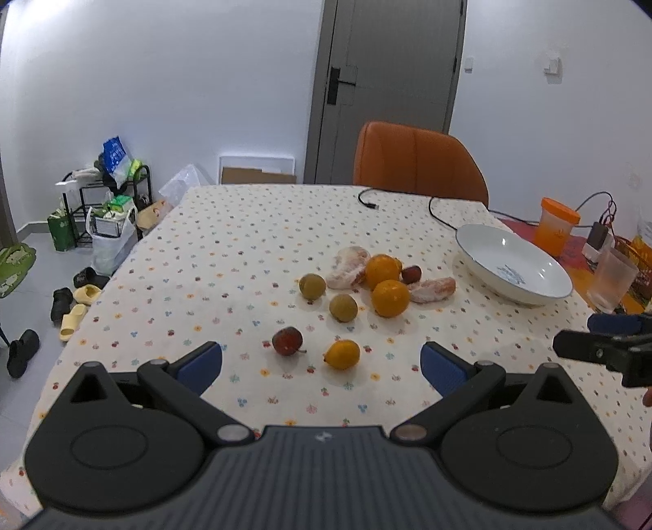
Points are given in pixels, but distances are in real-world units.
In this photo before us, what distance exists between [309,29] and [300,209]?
1.495 metres

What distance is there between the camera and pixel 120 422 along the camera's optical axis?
0.053 meters

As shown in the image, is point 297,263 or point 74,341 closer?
point 74,341

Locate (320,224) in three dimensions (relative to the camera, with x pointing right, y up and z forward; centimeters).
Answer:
(-0.5, 7.6, 47.8)

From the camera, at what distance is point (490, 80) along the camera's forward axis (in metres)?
1.212

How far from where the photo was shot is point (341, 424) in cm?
19.8

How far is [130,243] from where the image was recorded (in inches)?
58.93

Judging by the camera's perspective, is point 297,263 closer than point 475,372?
No

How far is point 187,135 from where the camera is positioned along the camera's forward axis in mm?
1562

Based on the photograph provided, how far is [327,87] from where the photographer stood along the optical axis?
1.514 metres

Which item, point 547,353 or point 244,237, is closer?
point 547,353

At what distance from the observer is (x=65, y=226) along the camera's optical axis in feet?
4.789

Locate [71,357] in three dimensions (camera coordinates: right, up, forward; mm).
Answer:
(-227, -76, 195)

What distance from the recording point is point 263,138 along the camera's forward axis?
165.5cm

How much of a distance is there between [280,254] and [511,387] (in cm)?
33.7

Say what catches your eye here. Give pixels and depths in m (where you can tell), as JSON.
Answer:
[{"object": "dark red fruit", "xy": [287, 341], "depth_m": 0.239}, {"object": "small yellow-orange fruit", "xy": [342, 354], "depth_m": 0.236}, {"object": "orange chair", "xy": [416, 163], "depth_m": 0.817}, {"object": "white bowl", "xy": [542, 285], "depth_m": 0.390}, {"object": "flowered cloth", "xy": [228, 253], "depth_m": 0.377}, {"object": "clear glass", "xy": [611, 281]}]

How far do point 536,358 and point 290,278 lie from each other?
0.299 metres

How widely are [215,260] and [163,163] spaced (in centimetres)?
167.9
